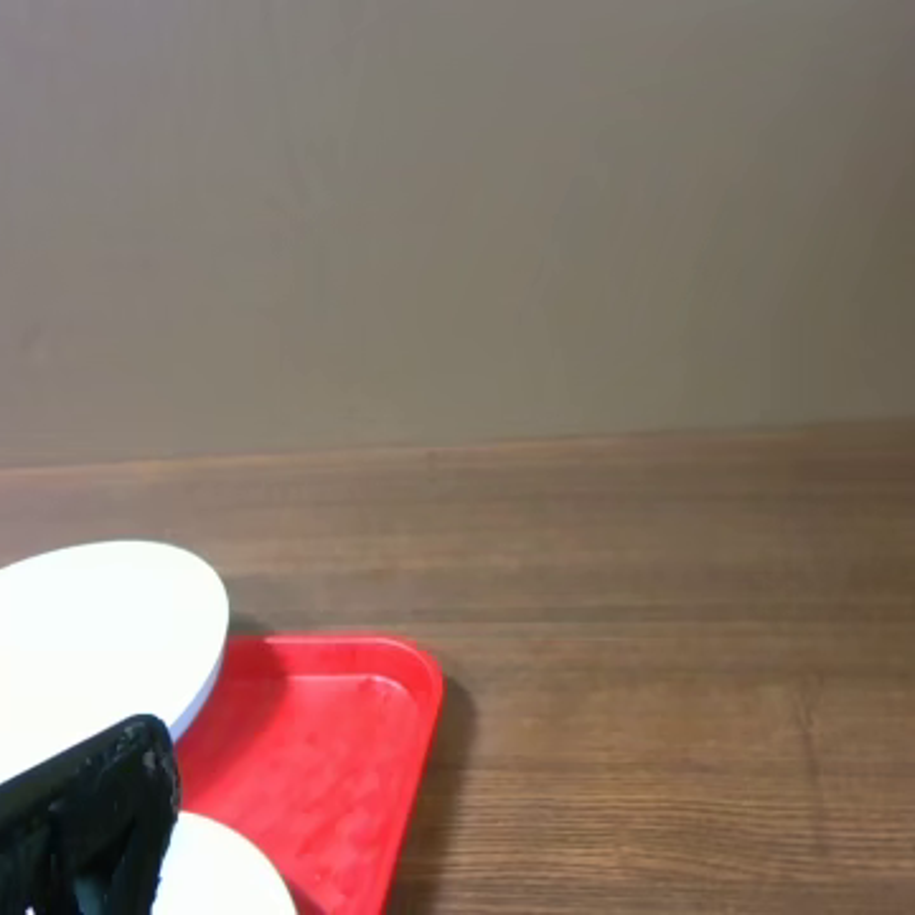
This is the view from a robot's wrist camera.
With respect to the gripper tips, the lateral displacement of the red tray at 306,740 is 11.6 centimeters to the left.
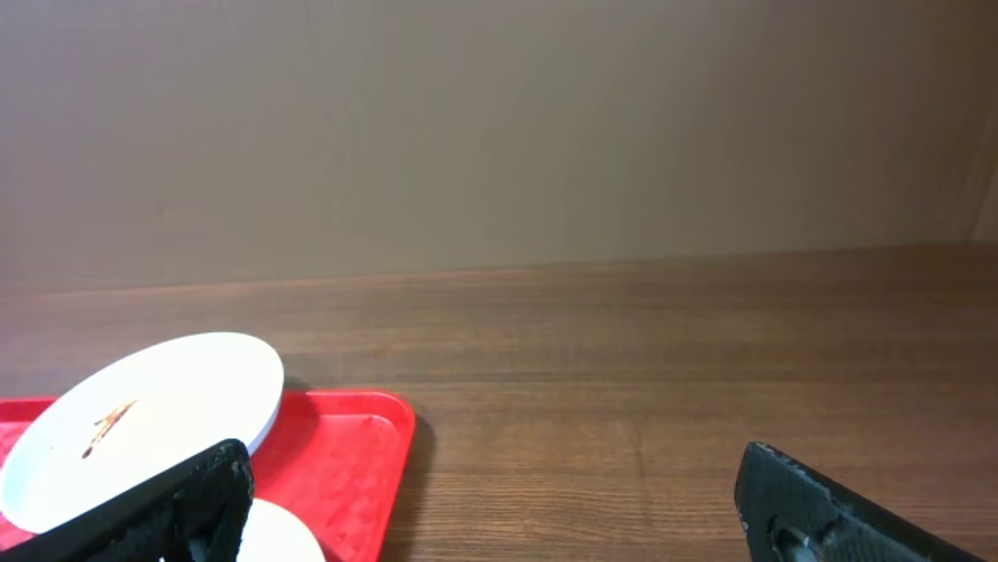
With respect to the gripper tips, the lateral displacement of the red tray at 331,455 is 11.6 centimeters to the left.
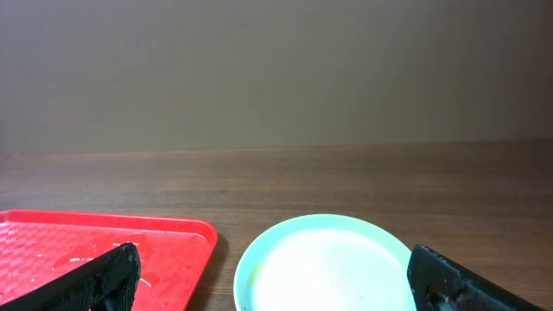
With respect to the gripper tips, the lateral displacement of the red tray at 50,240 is 31.9 centimeters to the left.
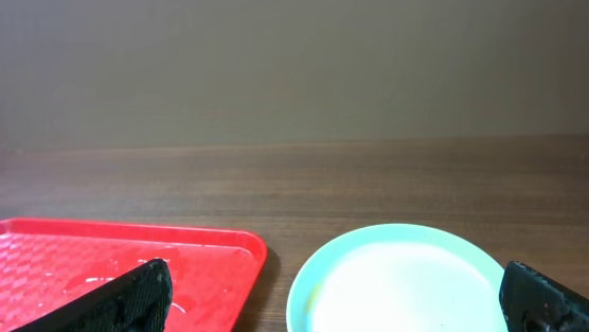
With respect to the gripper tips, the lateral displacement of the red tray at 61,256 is 31.9 centimeters to the left.
